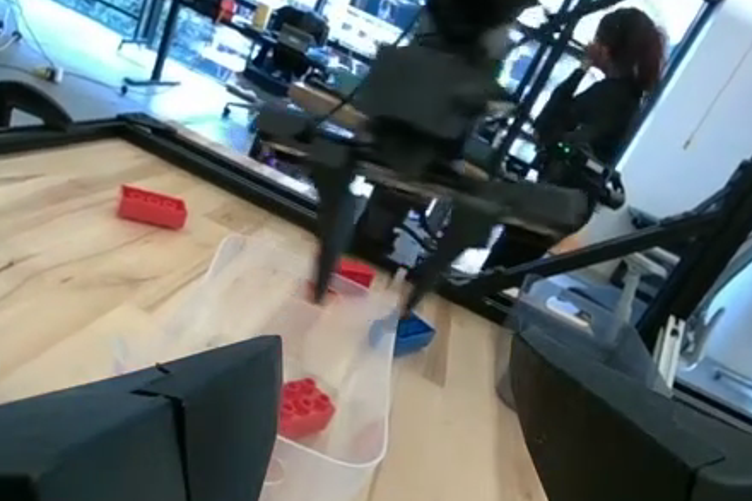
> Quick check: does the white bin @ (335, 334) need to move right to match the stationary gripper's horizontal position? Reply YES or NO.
YES
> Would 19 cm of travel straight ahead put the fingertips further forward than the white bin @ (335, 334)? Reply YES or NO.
NO
